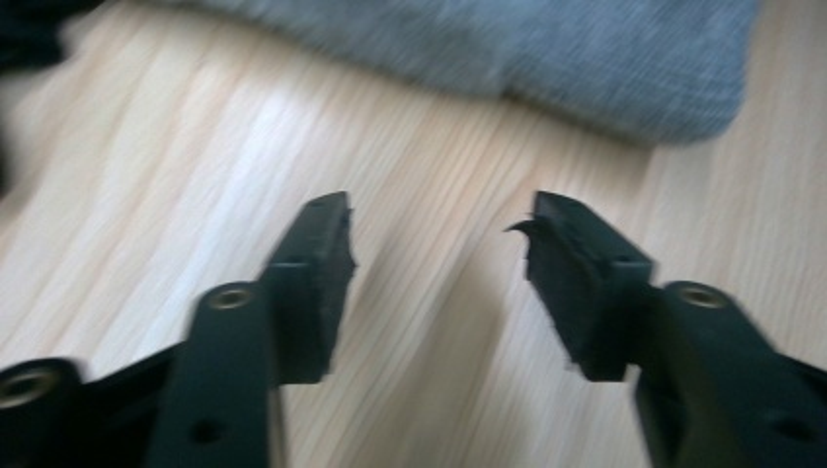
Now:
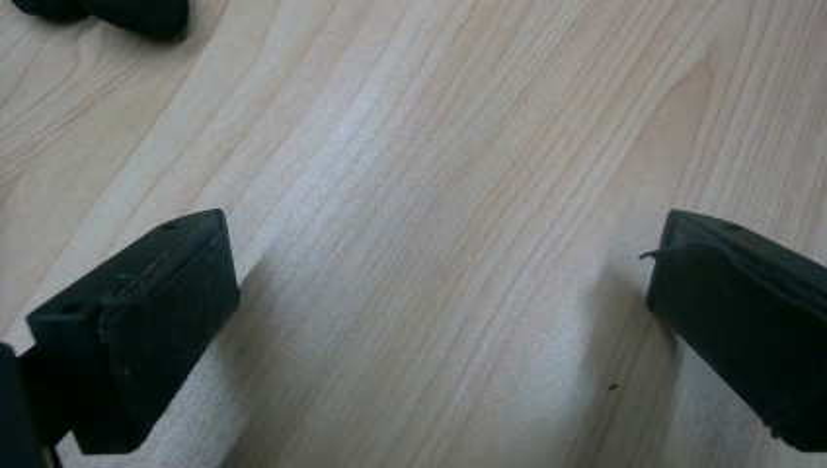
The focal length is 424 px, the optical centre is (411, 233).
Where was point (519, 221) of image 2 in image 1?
[354, 367]
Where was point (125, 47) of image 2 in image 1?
out of view
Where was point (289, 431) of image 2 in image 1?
out of view
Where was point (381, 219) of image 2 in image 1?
hidden
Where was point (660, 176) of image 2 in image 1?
[485, 302]
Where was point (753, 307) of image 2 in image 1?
on the gripper
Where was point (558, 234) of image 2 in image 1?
[390, 376]
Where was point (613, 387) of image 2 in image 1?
out of view
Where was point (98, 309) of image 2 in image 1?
on the gripper
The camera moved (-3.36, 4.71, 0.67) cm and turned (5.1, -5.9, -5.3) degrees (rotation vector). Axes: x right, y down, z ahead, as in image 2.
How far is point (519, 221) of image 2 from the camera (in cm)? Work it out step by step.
Match in image 1: (354, 367)
Lens distortion: small
Corrected for the turn = (354, 367) rotated by (-5.1, 5.9, 5.3) degrees = (383, 404)
Disparity in y = 404 - 221 = 183 px
Pixels from centre = 404 - 233 = 171 px
Depth = (focal length · move down - pixels from centre · move ahead) / disparity = (424 · 4.71 - 171 · 0.67) / 183 = (1997.04 - 114.57) / 183 = 1882.47 / 183 = 10.3 cm
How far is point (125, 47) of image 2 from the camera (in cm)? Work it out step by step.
Match in image 1: out of view, so can't triangulate
Depth by eye ≈ 12.3 cm
